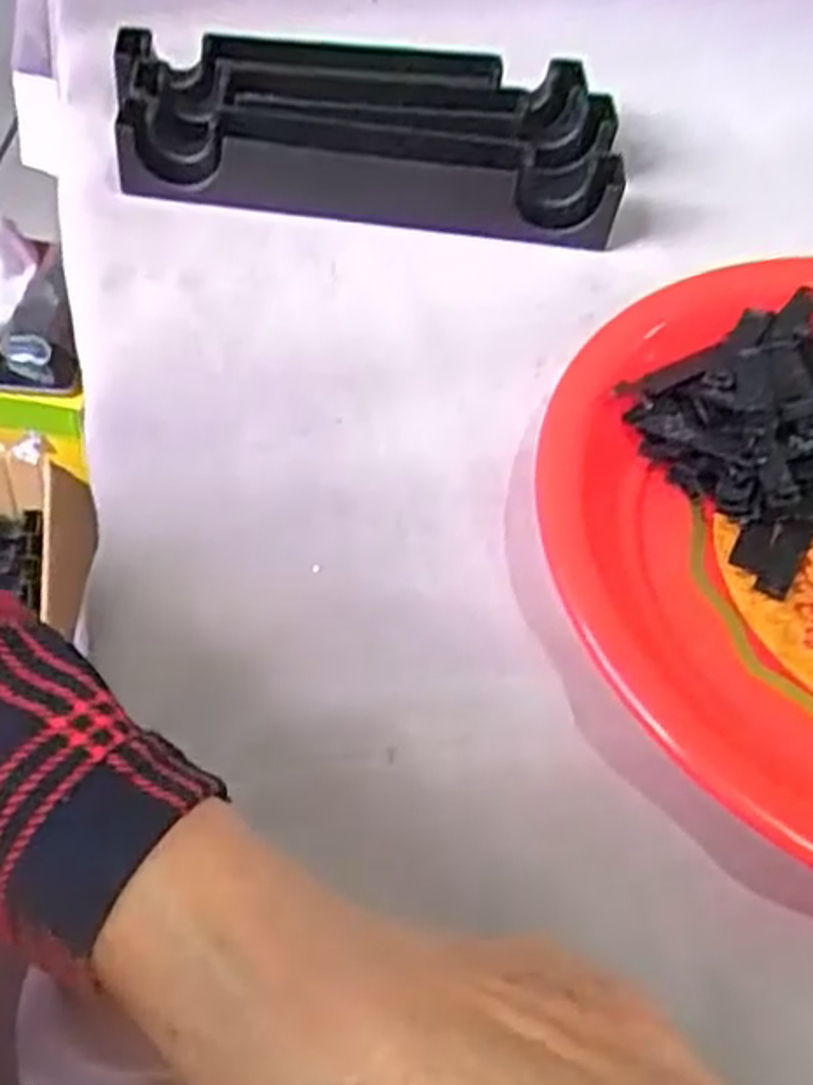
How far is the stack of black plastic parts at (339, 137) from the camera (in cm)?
46.2
